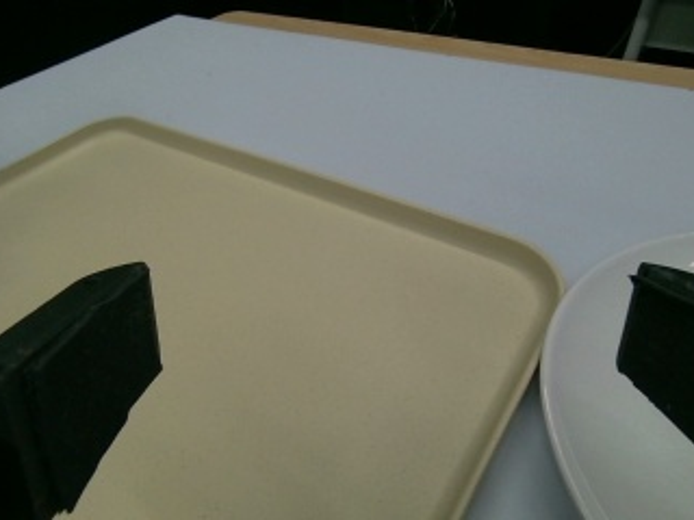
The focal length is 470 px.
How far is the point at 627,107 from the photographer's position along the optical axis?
0.352 m

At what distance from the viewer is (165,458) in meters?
0.182

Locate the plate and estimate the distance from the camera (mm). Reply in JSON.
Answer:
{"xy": [601, 432], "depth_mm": 165}

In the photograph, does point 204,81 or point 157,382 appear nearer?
point 157,382

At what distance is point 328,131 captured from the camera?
36.3 cm

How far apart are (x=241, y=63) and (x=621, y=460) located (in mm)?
466

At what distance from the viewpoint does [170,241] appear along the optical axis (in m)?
0.279

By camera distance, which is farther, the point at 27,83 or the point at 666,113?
the point at 27,83

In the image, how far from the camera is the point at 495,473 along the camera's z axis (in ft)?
0.556

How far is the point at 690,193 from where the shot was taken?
0.899 ft

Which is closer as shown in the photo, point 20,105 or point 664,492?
point 664,492

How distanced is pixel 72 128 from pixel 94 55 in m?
0.190

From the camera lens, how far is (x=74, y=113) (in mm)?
429

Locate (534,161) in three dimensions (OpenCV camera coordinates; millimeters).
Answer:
(124, -65, 311)

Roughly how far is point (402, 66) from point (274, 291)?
0.969 feet

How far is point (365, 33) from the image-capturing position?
58.1 centimetres

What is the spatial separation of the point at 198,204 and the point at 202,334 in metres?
0.109

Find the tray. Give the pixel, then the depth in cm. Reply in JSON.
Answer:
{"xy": [319, 302], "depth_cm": 23.3}

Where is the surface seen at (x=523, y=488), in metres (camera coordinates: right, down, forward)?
(0.062, 0.081, 0.166)
